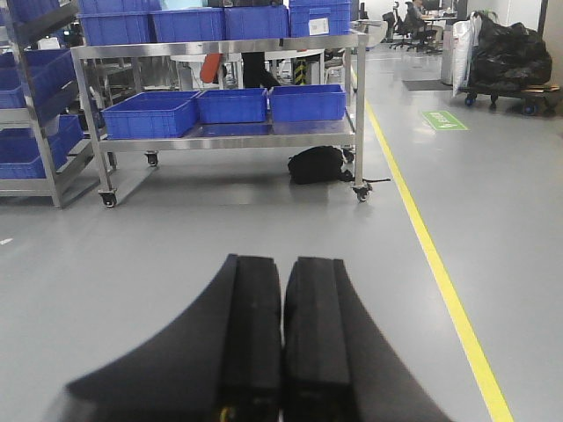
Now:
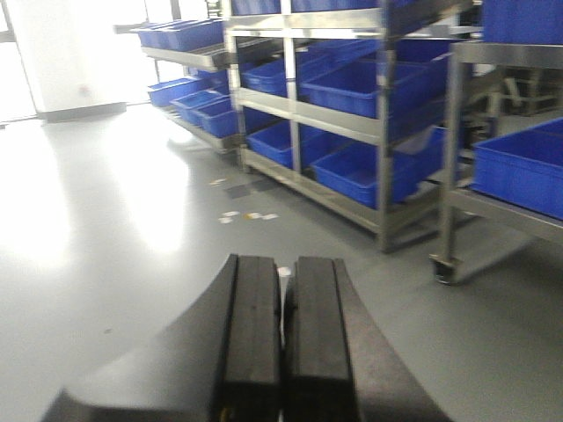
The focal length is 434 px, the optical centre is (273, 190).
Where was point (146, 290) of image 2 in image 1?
[174, 250]
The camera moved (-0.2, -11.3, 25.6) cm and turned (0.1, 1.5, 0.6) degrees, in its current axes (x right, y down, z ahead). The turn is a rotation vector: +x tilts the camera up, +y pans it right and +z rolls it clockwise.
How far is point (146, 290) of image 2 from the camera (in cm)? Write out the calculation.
Same point in image 1: (174, 250)
Lens distortion: small
With the camera's turn undone = (174, 250) rotated by (-0.1, -1.5, -0.6) degrees = (163, 252)
Parallax in y = 252 − 290 = -38 px
Pixels from centre = 252 − 190 = 62 px
Depth = (focal length × move down − pixels from centre × move ahead) ÷ parallax = (434 × (-11.3) − 62 × 25.6) ÷ (-38) = (-4904.2 − 1587.2) ÷ (-38) = -6491.4 ÷ (-38) = 170.8 cm
